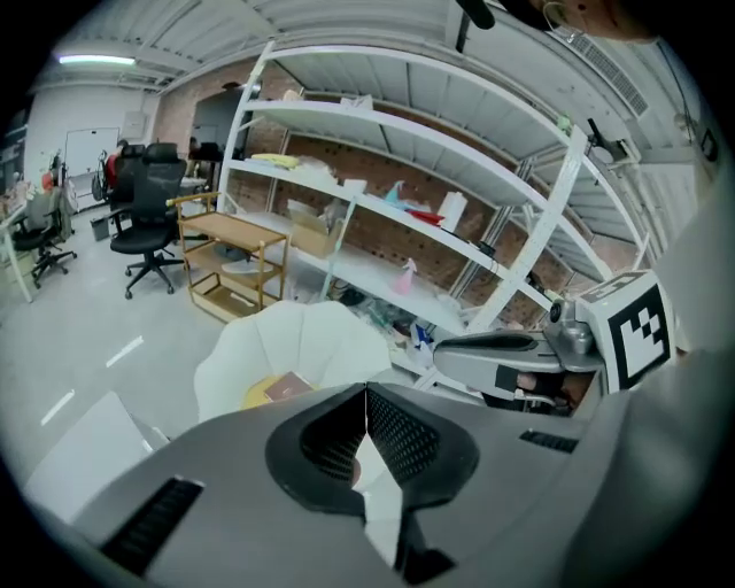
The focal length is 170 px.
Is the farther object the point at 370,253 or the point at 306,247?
the point at 370,253

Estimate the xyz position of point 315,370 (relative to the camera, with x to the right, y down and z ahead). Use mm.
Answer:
(-240, 355, 757)

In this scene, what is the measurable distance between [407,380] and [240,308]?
1439 millimetres

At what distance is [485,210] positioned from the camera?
3.879 ft

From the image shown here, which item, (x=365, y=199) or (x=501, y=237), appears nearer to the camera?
(x=365, y=199)

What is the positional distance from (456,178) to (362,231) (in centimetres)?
89.6

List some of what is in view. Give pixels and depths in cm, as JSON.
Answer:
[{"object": "rack", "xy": [379, 208], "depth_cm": 81.4}, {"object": "cardboard box", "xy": [308, 231], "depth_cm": 95.6}, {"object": "pink spray bottle", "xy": [408, 277], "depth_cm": 99.0}, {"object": "book", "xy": [288, 387], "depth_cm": 65.3}]

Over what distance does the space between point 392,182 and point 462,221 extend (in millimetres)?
667

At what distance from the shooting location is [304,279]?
1527 mm

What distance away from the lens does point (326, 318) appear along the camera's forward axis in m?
0.751

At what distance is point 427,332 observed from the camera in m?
1.597

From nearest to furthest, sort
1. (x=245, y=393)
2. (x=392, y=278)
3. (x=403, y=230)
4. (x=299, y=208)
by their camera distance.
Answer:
(x=245, y=393) < (x=299, y=208) < (x=392, y=278) < (x=403, y=230)

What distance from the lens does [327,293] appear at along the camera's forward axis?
1.500 m

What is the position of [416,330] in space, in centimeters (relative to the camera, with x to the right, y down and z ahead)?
(42.0, 30.2, 142.1)

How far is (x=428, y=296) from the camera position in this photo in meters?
1.202

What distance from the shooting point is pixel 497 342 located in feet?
0.415

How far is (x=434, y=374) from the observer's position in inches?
45.88

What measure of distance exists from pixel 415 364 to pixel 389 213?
1.021 m
